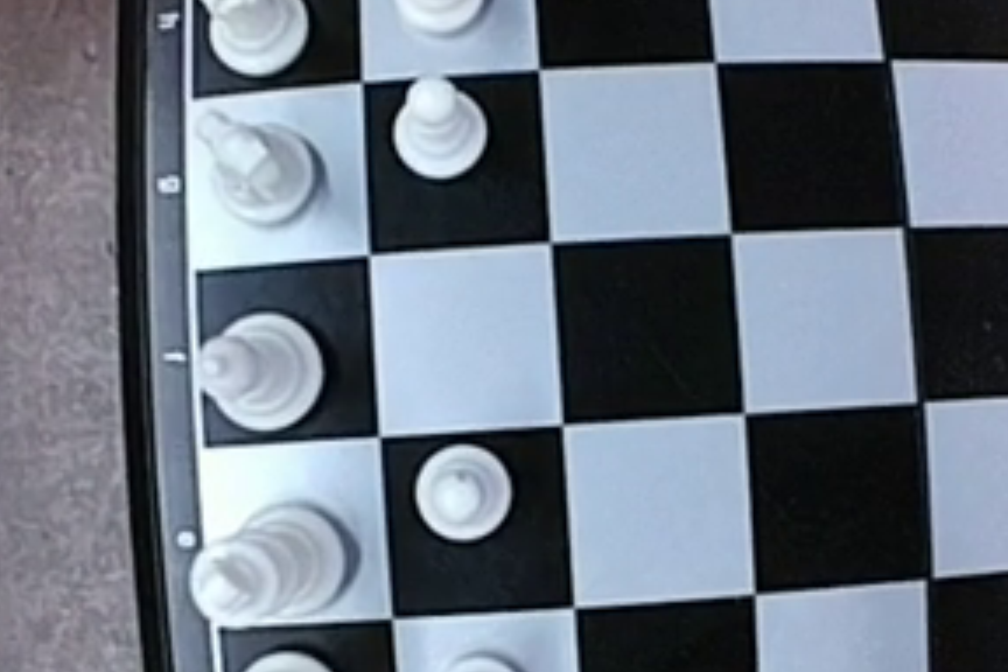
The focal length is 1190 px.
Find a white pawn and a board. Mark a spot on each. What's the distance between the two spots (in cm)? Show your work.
White pawn: pixel (439, 124), depth ≈ 19.8 cm
Board: pixel (936, 295), depth ≈ 20.5 cm
Gap in the image plane ≈ 9.3 cm
Depth gap = 20.5 − 19.8 = 0.7 cm
Straight-line distance = √(gap in the image plane² + depth gap²) = √(9.3² + 0.7²) = 9.3 cm
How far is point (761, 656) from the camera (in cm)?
20.4
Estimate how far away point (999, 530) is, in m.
0.20
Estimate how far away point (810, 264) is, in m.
0.20
